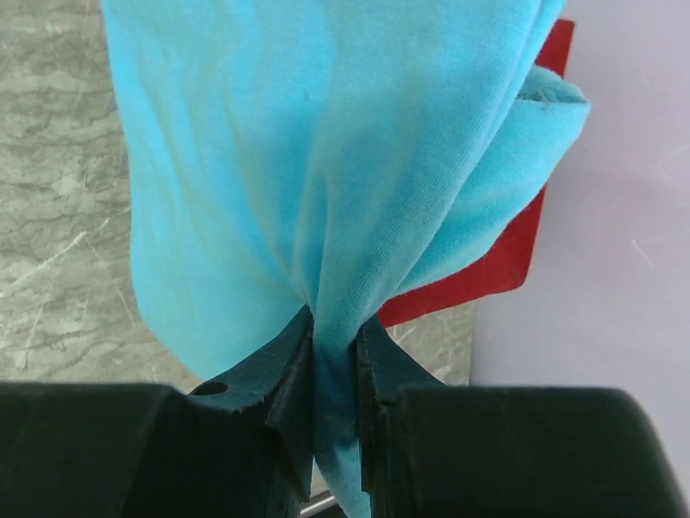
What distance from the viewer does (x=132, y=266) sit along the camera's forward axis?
233mm

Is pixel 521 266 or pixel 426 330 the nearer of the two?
pixel 521 266

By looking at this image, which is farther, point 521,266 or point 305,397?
point 521,266

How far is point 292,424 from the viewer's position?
7.7cm

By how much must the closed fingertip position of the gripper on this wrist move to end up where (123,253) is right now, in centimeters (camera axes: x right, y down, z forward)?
(-14.1, -2.1, 11.7)

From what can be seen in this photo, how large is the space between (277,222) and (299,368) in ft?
0.208

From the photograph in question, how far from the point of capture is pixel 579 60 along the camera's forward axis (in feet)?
1.161

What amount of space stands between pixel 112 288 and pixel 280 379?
0.768 ft

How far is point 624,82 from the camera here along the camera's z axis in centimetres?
32.8

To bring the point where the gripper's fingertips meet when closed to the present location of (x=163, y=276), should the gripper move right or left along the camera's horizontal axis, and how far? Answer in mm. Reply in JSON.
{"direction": "left", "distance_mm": 91}

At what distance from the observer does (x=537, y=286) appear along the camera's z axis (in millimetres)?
421

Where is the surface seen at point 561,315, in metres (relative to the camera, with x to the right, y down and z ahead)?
(0.199, 0.056, 0.405)

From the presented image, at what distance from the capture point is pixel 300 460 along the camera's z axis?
88 mm

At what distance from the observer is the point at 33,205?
0.779ft

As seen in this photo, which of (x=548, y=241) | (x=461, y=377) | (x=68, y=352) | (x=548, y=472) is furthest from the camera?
(x=461, y=377)

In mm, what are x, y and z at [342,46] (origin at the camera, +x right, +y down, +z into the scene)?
(-3, -60, 121)

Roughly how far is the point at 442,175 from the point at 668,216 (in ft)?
0.987

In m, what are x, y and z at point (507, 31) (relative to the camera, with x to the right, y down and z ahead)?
(0.038, -0.055, 0.103)

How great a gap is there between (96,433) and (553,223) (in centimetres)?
42.1

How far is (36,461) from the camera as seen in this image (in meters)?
0.030

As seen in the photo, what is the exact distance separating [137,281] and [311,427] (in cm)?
17.0

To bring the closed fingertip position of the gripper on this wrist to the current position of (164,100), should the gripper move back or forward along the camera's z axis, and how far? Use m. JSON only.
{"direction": "forward", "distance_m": 0.026}

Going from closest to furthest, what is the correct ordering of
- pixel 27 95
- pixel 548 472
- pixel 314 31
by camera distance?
pixel 548 472
pixel 314 31
pixel 27 95

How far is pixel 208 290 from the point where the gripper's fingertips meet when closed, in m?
0.069

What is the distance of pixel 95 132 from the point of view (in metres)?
0.246

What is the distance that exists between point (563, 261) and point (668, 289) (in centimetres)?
8.6
